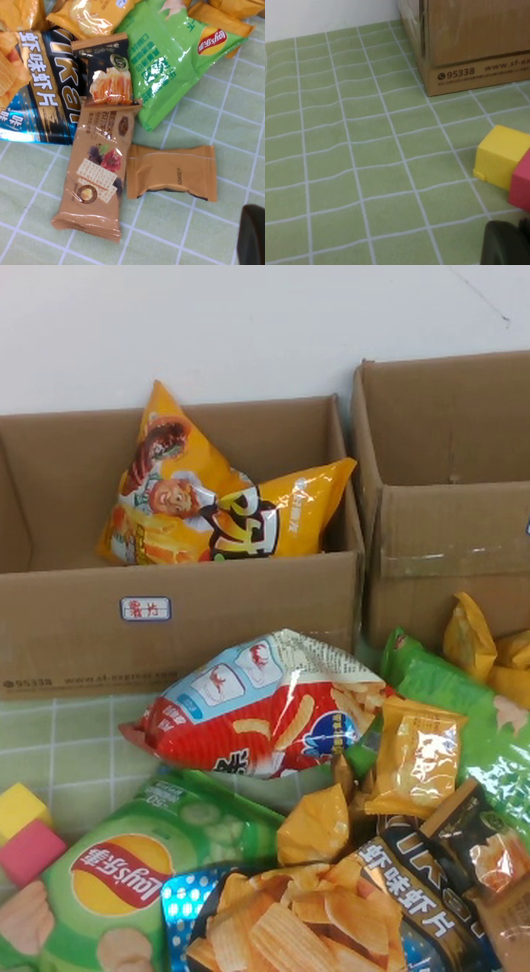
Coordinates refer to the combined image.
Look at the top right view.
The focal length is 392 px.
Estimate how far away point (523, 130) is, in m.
0.390
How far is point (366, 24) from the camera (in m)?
0.629
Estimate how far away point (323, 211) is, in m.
0.348
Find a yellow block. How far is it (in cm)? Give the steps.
Pixel: (504, 155)
Edge pixels: (486, 181), (515, 129)
Span in pixels = √((515 − 486)² + (181 − 129)²) = 60 px
Actual span ≈ 5.0 cm
Distance from the camera = focal length × actual span / span in pixels = 392 × 5.0 / 60 = 32.7 cm
